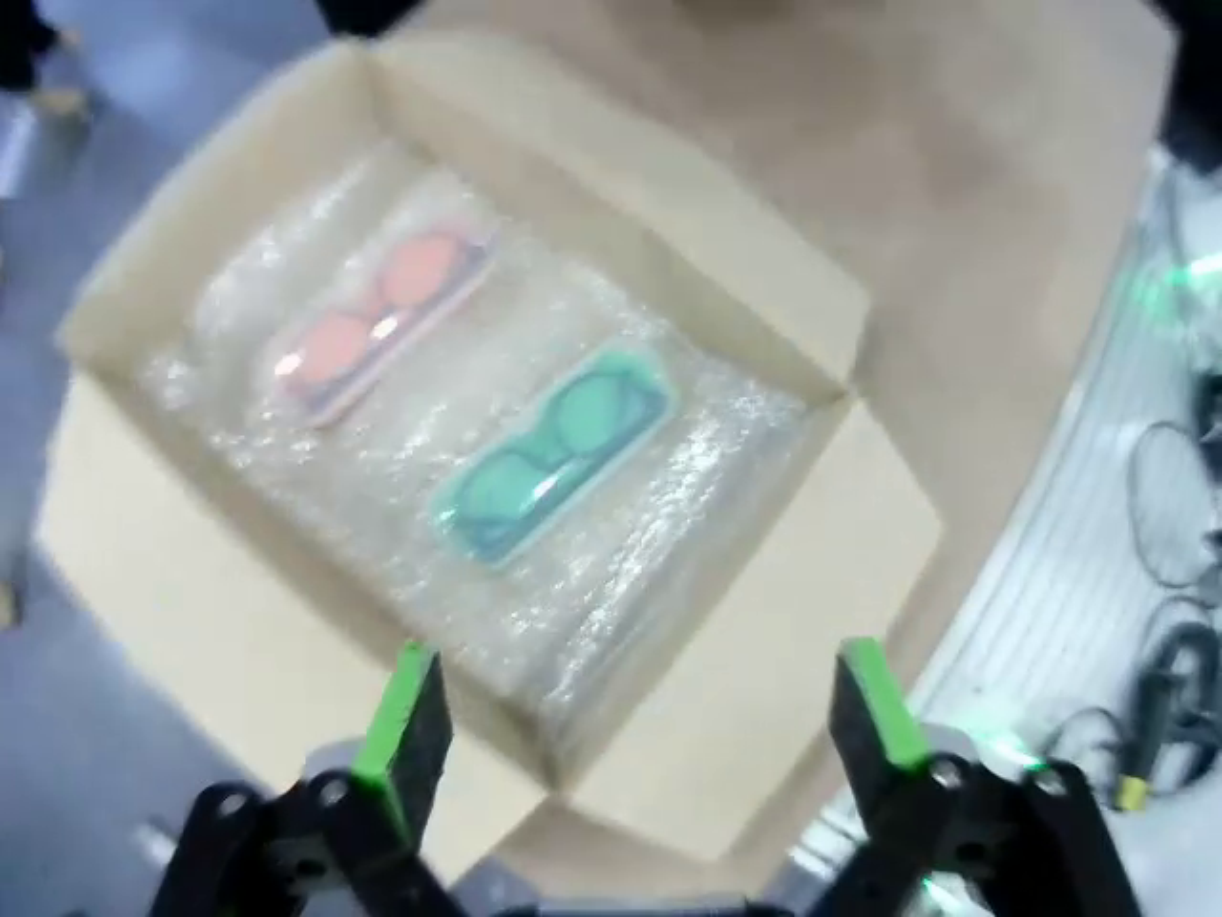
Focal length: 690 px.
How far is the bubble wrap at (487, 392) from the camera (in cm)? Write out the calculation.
Real size ~ 24.3 cm
Edge pixels: (352, 568), (586, 266)
Apparent size = sqrt((586 - 352)**2 + (568 - 266)**2) = 382 px
Distance from the camera = focal length * real size / apparent size = 690 * 24.3 / 382 = 43.9 cm
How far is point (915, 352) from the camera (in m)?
0.459
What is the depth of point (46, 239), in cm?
129.0
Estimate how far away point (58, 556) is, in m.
0.314
